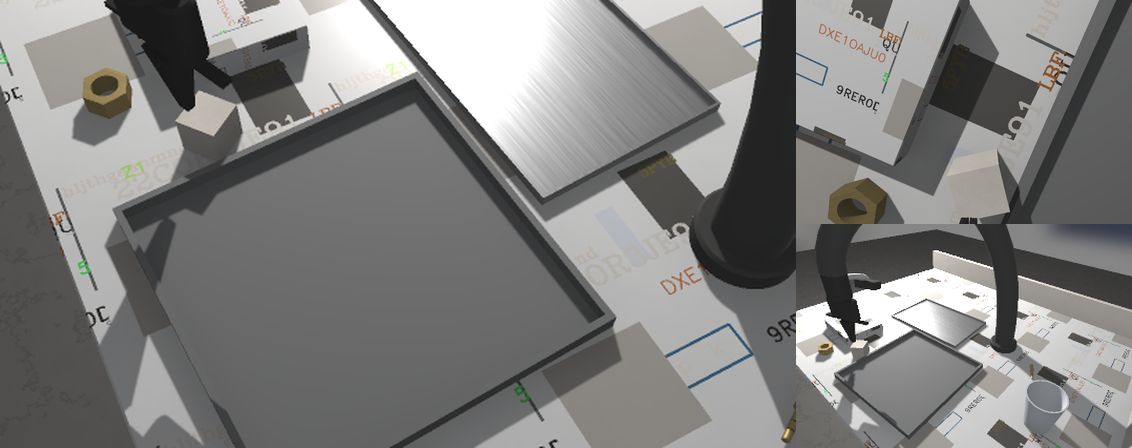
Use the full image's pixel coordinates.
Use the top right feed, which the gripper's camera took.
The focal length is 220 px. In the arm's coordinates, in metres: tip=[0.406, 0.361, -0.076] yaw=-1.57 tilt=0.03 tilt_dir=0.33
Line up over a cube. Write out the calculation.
Cube: pixel (978, 186)
Going straight down, the gripper lands at: (971, 209)
Offset right in the picture: about 0.005 m
Offset up in the picture: about 0.019 m
Picture right, in the arm's axes = (cos(yaw), sin(yaw)) = (cos(-1.57), sin(-1.57)) = (0.001, -1.000)
Picture up, in the arm's axes = (-sin(yaw), cos(yaw)) = (1.000, 0.001)
Move = offset right * picture right + offset up * picture up = 0.005 * (0.001, -1.000) + 0.019 * (1.000, 0.001) = (0.019, -0.005) m
Goal = tip + move = (0.406, 0.361) + (0.019, -0.005) = (0.425, 0.356) m
Distance to move = sqrt(0.019^2 + (-0.005)^2) = 0.01965 m
Lined up already (within 0.02 m)? 0.01965 < 0.02, so yes
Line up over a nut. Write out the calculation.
Nut: pixel (852, 214)
Going straight down, the gripper lands at: (971, 209)
Offset right in the picture: about -0.108 m
Offset up in the picture: about -0.027 m
Picture right, in the arm's axes = (cos(yaw), sin(yaw)) = (cos(-1.57), sin(-1.57)) = (0.001, -1.000)
Picture up, in the arm's axes = (-sin(yaw), cos(yaw)) = (1.000, 0.001)
Move = offset right * picture right + offset up * picture up = -0.108 * (0.001, -1.000) + (-0.027) * (1.000, 0.001) = (-0.027, 0.108) m
Goal = tip + move = (0.406, 0.361) + (-0.027, 0.108) = (0.379, 0.469) m
Distance to move = sqrt((-0.027)^2 + 0.108^2) = 0.111 m
Lined up already (within 0.02 m)? 0.111 >= 0.02, so no
